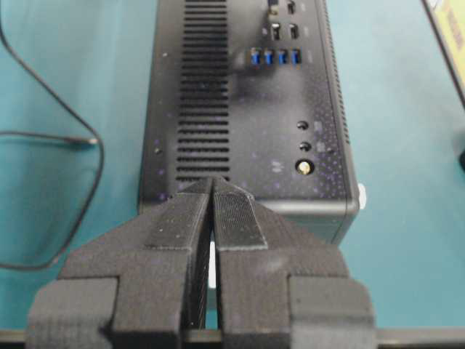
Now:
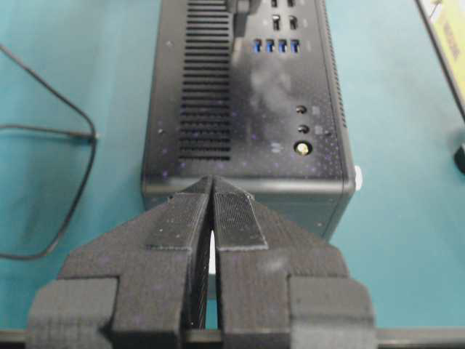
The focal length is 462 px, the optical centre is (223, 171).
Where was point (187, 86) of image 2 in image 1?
[184, 102]
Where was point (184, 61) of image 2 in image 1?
[181, 74]
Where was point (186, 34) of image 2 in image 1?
[183, 44]
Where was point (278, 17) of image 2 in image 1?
[278, 26]
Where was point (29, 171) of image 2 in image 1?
[27, 179]
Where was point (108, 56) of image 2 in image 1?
[105, 58]
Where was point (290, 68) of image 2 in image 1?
[291, 81]
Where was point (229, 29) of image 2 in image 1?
[227, 39]
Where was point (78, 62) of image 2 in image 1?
[74, 65]
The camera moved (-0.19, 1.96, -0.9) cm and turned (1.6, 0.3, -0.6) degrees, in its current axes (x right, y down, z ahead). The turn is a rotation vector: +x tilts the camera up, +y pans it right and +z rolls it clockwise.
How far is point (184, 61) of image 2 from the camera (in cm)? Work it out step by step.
In image 1: (181, 74)
Lens distortion: small
With the camera's turn undone = (181, 74) rotated by (-1.6, -0.3, 0.6) degrees = (180, 87)
Parallax in y = 87 - 61 = 26 px
Pixels from centre = 87 - 171 = -84 px
Depth = (focal length * move down - pixels from centre * move ahead) / parallax = (462 * 1.96 - (-84) * (-0.9)) / 26 = (905.52 - 75.6) / 26 = 829.92 / 26 = 31.9 cm
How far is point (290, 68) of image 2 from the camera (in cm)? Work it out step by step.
In image 1: (291, 81)
Lens distortion: small
With the camera's turn undone = (291, 81) rotated by (-1.6, -0.3, 0.6) degrees = (289, 95)
Parallax in y = 95 - 68 = 27 px
Pixels from centre = 95 - 171 = -76 px
Depth = (focal length * move down - pixels from centre * move ahead) / parallax = (462 * 1.96 - (-76) * (-0.9)) / 27 = (905.52 - 68.4) / 27 = 837.12 / 27 = 31.0 cm
